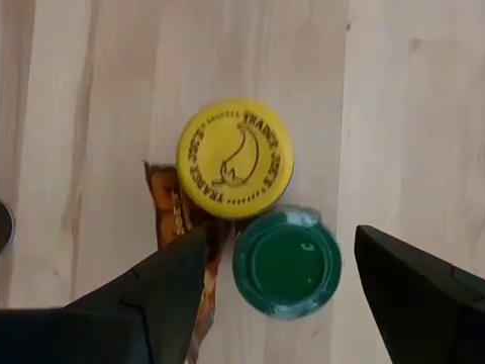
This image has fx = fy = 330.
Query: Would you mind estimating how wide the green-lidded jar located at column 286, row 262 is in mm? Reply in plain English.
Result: About 44 mm across.
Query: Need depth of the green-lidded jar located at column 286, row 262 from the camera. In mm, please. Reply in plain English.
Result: Approximately 131 mm.
